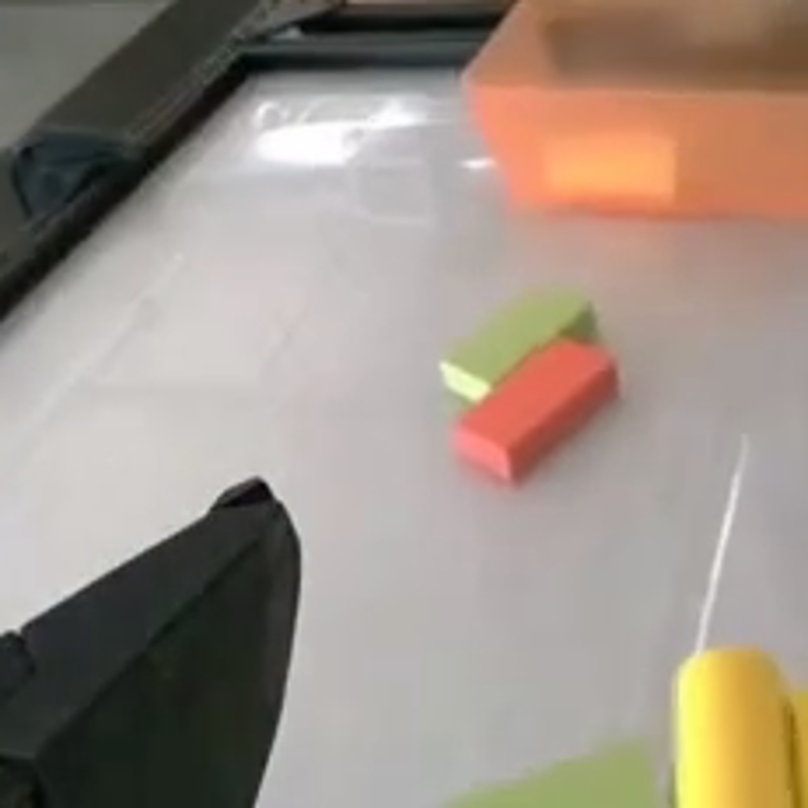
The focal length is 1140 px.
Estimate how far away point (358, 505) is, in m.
0.411
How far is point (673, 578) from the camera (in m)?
0.362
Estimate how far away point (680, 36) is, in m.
0.583
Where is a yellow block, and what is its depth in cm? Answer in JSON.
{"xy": [736, 746], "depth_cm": 28.3}
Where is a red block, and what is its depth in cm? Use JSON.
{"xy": [547, 397], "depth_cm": 41.7}
